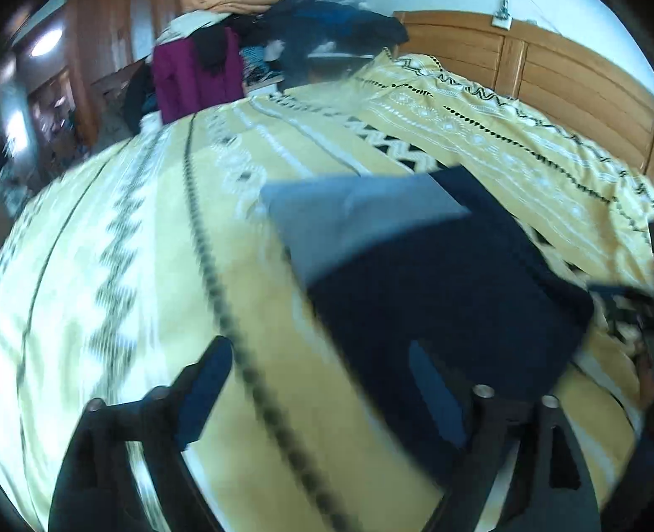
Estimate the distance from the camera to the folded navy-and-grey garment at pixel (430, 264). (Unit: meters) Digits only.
0.196

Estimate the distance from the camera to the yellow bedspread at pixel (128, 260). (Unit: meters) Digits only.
0.230

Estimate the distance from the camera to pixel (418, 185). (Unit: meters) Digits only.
0.278

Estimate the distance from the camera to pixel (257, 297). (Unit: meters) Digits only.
0.206

